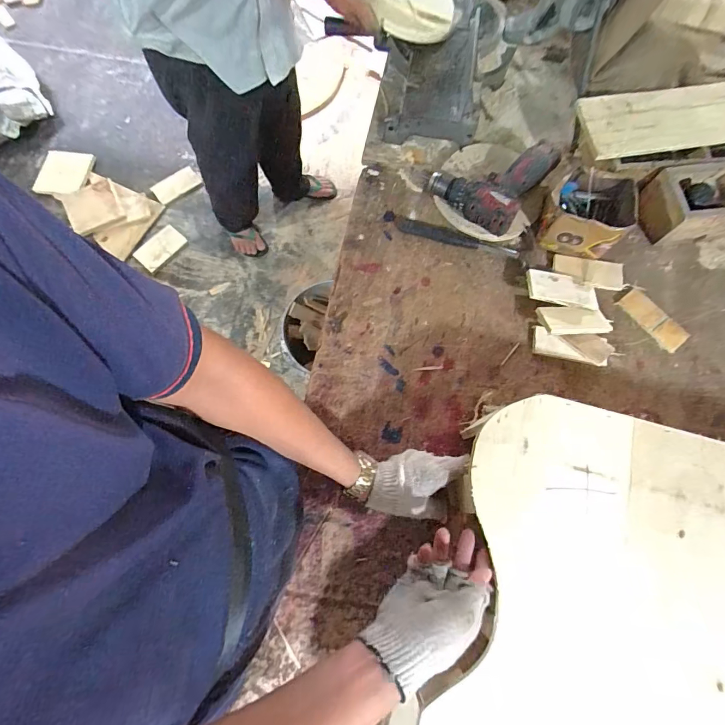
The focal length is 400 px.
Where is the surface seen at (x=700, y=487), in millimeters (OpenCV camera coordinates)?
(382, 141, 458)

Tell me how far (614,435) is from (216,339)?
453 millimetres

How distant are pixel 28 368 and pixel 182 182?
1586mm

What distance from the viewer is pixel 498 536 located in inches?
17.56

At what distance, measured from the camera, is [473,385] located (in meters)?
0.613

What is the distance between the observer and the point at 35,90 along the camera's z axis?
5.117ft

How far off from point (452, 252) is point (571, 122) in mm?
331

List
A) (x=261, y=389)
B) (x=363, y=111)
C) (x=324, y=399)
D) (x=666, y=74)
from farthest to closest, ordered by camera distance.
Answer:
(x=363, y=111)
(x=666, y=74)
(x=324, y=399)
(x=261, y=389)

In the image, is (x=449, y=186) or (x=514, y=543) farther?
(x=449, y=186)

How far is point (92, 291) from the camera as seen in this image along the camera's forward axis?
25.3 cm

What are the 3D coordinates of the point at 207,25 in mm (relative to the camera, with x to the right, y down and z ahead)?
(-293, -639, 766)

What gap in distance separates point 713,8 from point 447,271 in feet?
2.044

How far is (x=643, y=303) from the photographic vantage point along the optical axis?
0.636 m

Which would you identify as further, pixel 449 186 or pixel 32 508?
pixel 449 186

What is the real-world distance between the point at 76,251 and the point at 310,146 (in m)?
1.503

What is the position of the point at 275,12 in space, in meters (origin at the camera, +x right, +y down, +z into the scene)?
(-0.180, -0.724, 0.836)

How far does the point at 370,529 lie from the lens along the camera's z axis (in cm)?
55.4

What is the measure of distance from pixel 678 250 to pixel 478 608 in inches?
25.34

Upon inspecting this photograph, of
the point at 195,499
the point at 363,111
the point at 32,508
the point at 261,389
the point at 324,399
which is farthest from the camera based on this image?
the point at 363,111

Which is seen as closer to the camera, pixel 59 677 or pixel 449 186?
pixel 59 677

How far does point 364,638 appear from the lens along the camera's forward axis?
1.199ft

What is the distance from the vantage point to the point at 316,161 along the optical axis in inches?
60.34

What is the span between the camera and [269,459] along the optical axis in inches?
17.80
